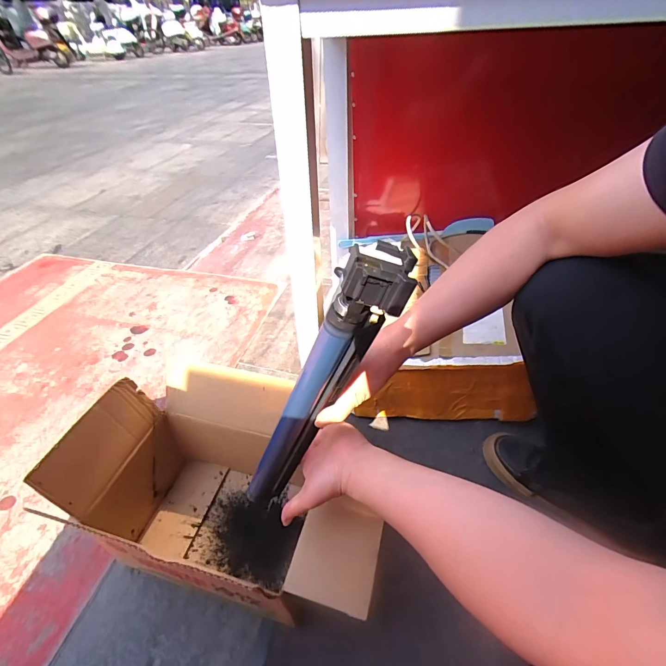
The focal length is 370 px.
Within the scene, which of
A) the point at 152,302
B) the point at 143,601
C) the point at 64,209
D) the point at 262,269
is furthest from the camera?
the point at 64,209

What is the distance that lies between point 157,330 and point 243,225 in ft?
2.208

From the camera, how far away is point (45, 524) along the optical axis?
653mm

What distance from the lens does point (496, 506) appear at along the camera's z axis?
303 millimetres

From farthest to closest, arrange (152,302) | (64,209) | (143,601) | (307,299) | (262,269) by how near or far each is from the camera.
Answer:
(64,209) → (262,269) → (152,302) → (307,299) → (143,601)

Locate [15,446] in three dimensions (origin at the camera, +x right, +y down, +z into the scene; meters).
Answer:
(-0.668, 0.238, 0.774)

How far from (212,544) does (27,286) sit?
46.20 inches

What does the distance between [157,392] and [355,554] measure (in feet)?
2.041

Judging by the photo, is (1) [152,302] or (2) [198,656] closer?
(2) [198,656]

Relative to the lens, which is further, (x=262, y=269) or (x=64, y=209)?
(x=64, y=209)

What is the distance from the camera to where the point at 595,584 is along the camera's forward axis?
0.211m

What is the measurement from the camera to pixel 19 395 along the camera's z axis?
2.882ft

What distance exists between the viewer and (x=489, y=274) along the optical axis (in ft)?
1.322

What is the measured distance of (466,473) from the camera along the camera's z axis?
668mm

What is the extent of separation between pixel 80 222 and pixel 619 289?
1.930m

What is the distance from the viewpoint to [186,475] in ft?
2.335

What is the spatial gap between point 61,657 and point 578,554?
2.252 ft

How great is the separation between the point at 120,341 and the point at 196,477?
519 mm

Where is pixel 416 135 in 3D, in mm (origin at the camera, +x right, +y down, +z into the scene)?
(286, -682, 1270)

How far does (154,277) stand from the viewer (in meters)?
1.264

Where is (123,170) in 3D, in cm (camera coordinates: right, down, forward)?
(-113.7, -88.4, 200.0)

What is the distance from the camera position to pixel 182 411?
2.078 feet

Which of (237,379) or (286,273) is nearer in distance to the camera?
(237,379)
